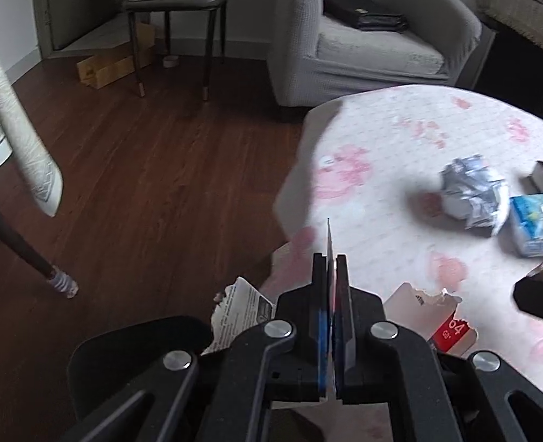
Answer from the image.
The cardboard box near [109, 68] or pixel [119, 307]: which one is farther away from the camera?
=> The cardboard box near [109, 68]
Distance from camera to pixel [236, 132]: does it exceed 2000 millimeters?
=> No
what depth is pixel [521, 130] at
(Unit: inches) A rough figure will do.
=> 13 inches
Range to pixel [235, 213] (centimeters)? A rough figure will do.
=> 90 centimeters
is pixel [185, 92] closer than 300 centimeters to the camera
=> Yes
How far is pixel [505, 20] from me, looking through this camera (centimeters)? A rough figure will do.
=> 102 centimeters
